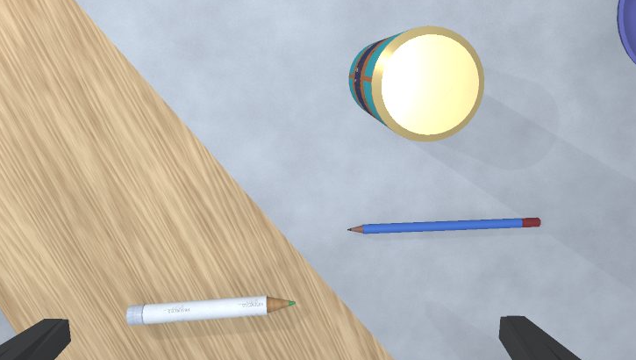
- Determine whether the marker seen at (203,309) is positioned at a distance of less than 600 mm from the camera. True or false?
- True.
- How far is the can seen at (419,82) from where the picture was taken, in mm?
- About 230 mm from the camera.
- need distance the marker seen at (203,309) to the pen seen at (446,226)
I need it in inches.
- I'd say 7.5 in.
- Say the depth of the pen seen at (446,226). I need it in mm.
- Estimated at 379 mm.
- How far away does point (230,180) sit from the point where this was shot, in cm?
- It's roughly 37.6 cm from the lens.
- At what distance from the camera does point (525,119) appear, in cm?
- Maybe 37.0 cm.
